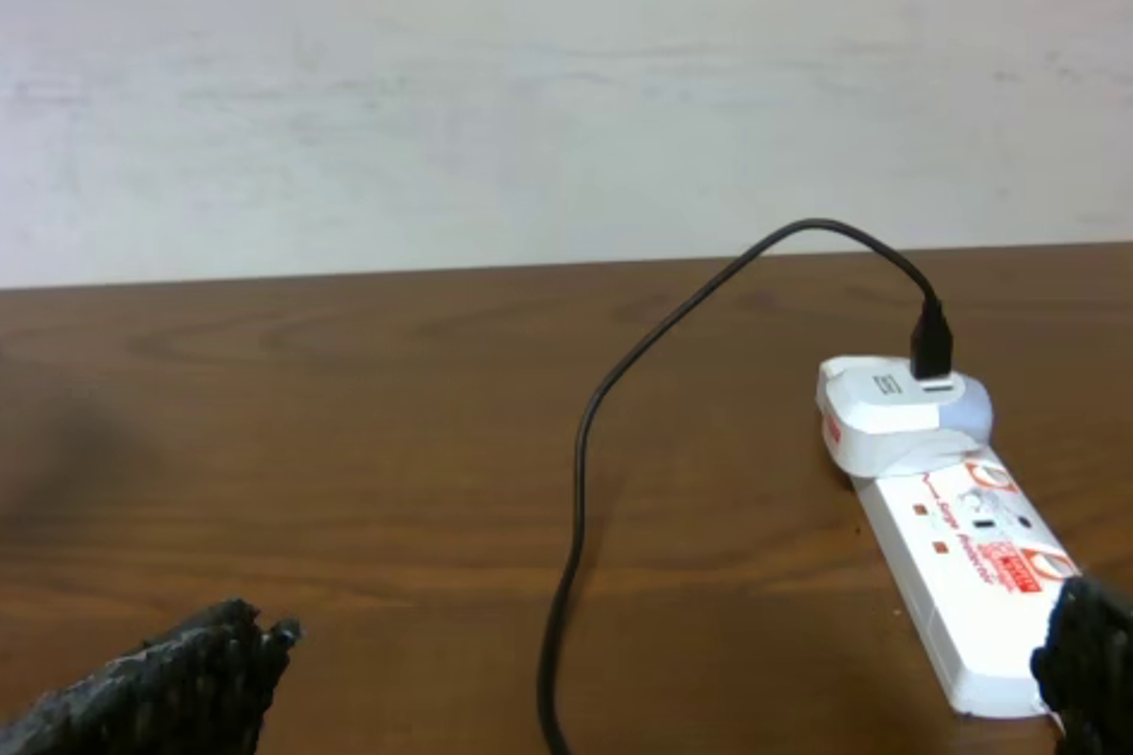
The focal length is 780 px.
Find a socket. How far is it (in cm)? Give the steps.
Position in the image: (966, 557)
Endpoints: (939, 468), (1044, 708)
Apparent size = √((1044 - 939)² + (708 - 468)²) = 262 px
True size ≈ 10.6 cm
Depth = focal length × true size / apparent size = 780 × 10.6 / 262 = 31.6 cm
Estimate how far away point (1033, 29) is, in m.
0.543
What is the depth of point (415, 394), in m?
0.465
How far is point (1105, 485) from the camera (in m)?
0.371
